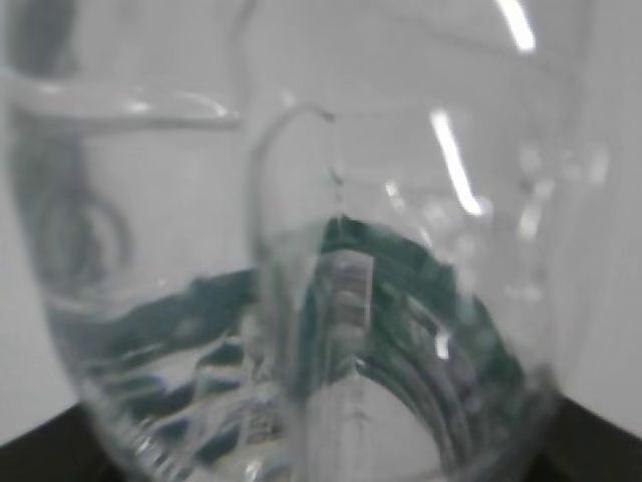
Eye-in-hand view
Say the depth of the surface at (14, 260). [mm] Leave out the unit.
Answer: 259
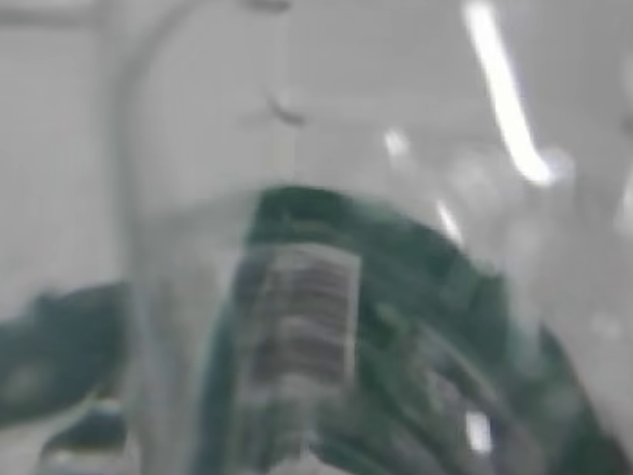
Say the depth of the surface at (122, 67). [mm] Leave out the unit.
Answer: 249
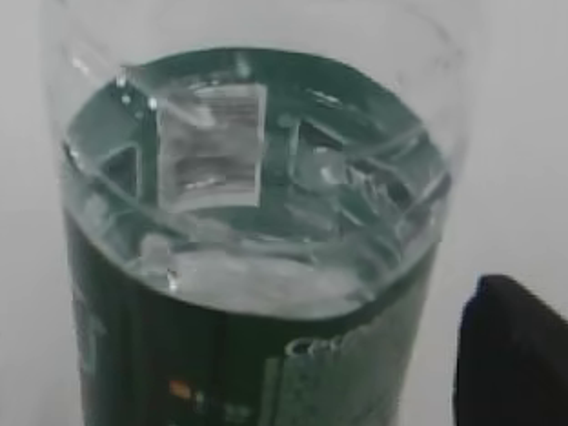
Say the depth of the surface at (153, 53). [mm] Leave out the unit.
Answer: 286
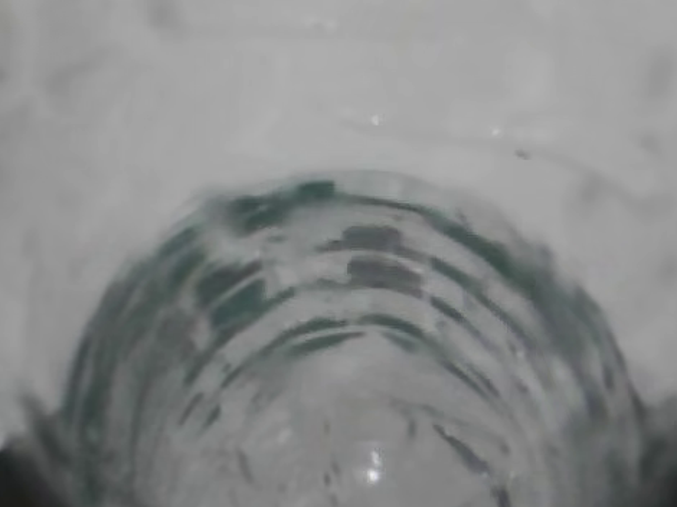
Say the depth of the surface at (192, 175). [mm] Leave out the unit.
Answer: 294
